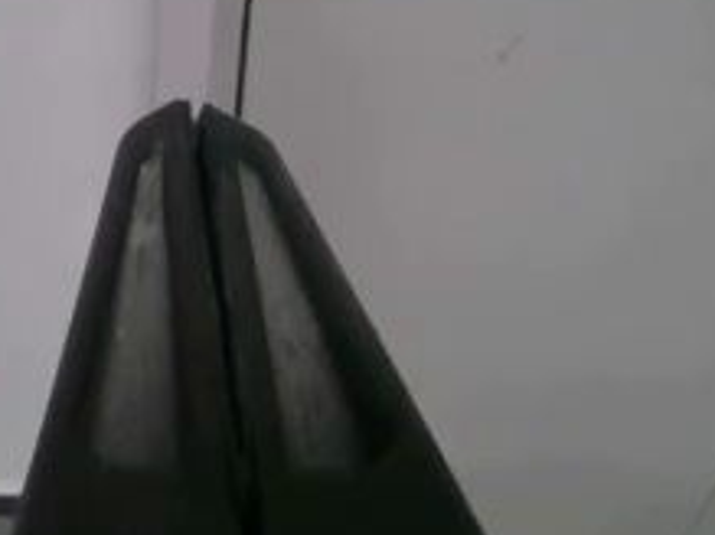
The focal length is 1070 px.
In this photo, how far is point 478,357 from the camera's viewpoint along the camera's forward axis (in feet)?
1.355

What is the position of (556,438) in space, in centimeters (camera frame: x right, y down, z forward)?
(7.6, 6.8, 46.2)

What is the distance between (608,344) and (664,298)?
1.04 inches

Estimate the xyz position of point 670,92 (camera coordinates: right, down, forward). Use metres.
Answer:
(0.090, -0.053, 0.343)

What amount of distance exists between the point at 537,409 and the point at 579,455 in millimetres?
41

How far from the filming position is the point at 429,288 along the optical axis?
0.379 m

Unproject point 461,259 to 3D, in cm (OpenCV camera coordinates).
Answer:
(3.2, -0.3, 37.2)

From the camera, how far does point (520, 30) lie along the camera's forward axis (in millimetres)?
312

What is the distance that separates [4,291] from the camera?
0.682 metres

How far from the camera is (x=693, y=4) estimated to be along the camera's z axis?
0.321m

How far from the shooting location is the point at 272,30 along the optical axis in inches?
11.39

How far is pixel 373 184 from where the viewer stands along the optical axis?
33.8 centimetres

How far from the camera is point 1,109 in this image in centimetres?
58.3

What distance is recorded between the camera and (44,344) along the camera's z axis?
710 millimetres
